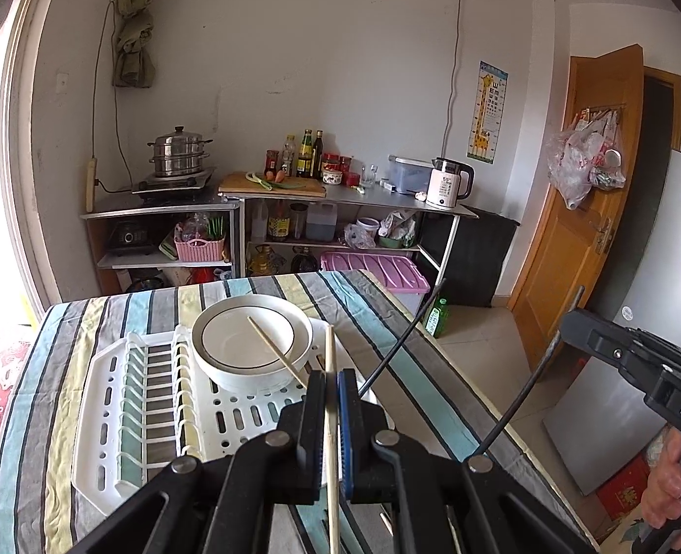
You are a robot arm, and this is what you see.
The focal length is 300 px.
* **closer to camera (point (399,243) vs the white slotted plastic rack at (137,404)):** The white slotted plastic rack at (137,404)
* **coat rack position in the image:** Can't see any coat rack
